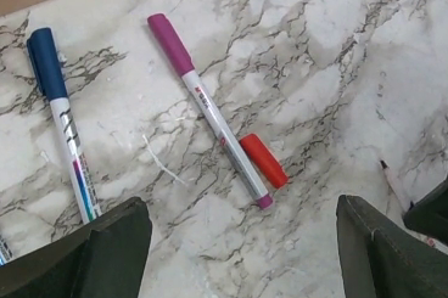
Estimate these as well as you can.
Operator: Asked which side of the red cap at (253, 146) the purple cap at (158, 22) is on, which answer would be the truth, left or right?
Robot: left
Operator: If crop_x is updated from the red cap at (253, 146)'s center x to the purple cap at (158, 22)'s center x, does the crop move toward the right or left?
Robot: left
